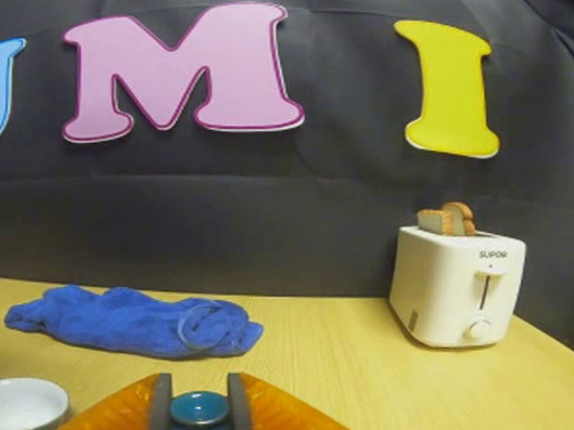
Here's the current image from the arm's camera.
The segment joining the wooden table near (x=369, y=385) and the open white teacup near (x=13, y=405) has a length of 0.313 meters.
Comparing the wooden table near (x=369, y=385) with the open white teacup near (x=13, y=405), the object at greater depth is the wooden table.
Comparing pixel (x=392, y=198) with pixel (x=213, y=93), the object at greater depth is pixel (x=392, y=198).
The z-distance from the camera to pixel (x=63, y=215) is 0.465 meters.
Seen from the camera, pixel (x=130, y=180) lies at a depth of 0.462 meters.
Measured from the camera, pixel (x=214, y=146) is 0.462 meters away.
